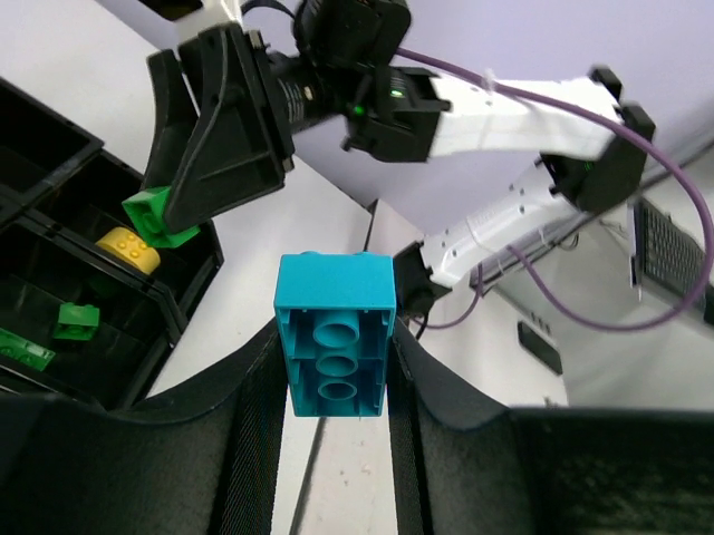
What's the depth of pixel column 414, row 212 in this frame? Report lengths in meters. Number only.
0.900
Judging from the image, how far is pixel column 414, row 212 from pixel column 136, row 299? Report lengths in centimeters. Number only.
61.1
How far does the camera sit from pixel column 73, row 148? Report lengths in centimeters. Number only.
44.6
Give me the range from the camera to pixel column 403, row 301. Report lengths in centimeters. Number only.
61.4
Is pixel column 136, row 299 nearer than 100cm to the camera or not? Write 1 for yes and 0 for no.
1
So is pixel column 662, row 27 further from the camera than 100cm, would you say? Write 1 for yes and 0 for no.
0
